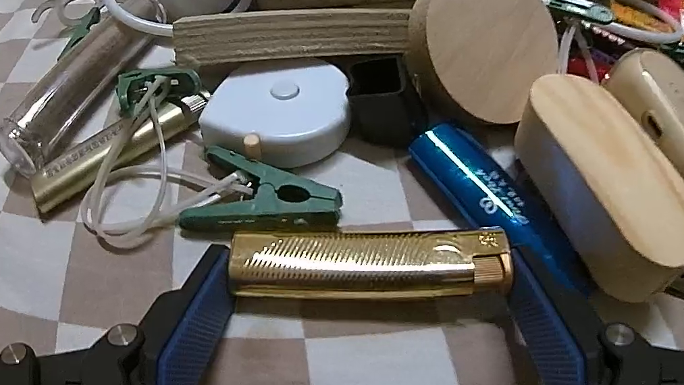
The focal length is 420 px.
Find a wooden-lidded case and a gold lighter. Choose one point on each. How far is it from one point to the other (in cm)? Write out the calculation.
Wooden-lidded case: pixel (614, 186), depth ≈ 10.7 cm
Gold lighter: pixel (368, 263), depth ≈ 10.6 cm
Gap across the image ≈ 7.6 cm
Depth gap = 10.7 - 10.6 = 0.1 cm
Total distance = sqrt(gap across the image^2 + depth gap^2) = sqrt(7.6^2 + 0.1^2) = 7.6 cm
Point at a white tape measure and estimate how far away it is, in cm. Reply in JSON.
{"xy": [280, 118], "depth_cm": 14.1}
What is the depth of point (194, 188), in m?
0.14
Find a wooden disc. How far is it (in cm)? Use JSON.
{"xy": [483, 44], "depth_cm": 15.0}
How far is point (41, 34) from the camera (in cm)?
18.4
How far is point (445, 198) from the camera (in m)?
0.14
